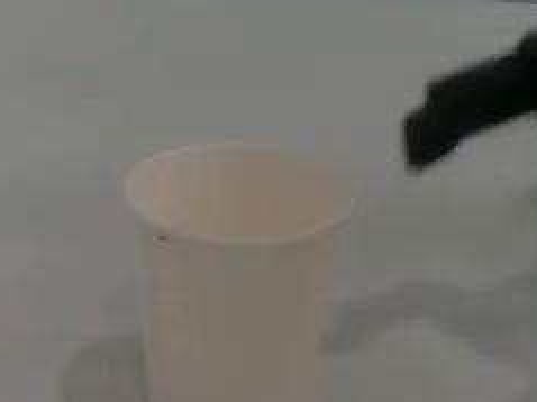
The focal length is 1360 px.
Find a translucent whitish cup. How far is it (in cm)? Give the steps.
Location: (239, 216)
Edge pixels: (142, 296), (326, 296)
Apparent size = 326 − 142 = 184 px
Physical size ≈ 5.7 cm
Distance from the camera = focal length × physical size ÷ apparent size = 1360 × 5.7 ÷ 184 = 42.1 cm
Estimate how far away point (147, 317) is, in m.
0.435
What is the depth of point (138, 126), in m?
0.682
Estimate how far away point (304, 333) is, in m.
0.425
